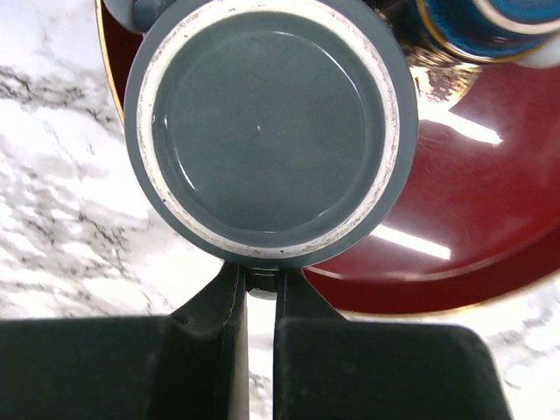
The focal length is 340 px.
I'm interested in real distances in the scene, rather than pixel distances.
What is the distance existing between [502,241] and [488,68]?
4.08 inches

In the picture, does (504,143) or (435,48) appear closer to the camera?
(435,48)

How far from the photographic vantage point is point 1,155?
0.200 metres

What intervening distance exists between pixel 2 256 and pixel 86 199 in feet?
0.253

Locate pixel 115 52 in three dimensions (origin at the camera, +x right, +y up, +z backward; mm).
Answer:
(-77, 75, -157)

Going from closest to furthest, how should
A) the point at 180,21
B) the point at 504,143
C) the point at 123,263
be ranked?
the point at 180,21 < the point at 504,143 < the point at 123,263

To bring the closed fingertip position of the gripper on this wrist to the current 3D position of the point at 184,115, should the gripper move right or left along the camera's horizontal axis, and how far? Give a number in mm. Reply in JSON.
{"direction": "left", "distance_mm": 22}

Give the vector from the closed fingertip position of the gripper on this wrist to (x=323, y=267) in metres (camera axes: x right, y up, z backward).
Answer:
(0.033, -0.015, -0.072)

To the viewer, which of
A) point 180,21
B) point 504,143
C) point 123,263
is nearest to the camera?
point 180,21

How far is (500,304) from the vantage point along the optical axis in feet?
0.776

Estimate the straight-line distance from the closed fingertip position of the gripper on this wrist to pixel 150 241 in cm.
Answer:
10.6

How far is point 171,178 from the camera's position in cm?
10.4

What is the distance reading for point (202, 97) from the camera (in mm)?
97

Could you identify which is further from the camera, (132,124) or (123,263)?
(123,263)

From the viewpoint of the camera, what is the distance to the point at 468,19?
102 mm

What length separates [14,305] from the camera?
0.787ft

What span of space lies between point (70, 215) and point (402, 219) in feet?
0.681

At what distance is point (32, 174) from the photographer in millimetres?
204

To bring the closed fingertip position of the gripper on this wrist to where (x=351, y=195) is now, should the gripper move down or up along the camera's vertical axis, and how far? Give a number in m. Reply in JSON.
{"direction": "up", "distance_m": 0.024}

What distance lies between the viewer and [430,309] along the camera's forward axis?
209 mm

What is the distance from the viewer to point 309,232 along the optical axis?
0.105 m

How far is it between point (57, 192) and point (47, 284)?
7.0 centimetres

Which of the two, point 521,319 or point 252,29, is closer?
point 252,29

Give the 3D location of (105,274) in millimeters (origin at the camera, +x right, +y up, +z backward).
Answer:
(-119, -41, -230)

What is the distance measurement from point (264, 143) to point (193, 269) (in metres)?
0.150

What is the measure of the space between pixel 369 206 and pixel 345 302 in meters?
0.123

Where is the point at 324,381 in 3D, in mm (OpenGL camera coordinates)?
(4, -15, -31)
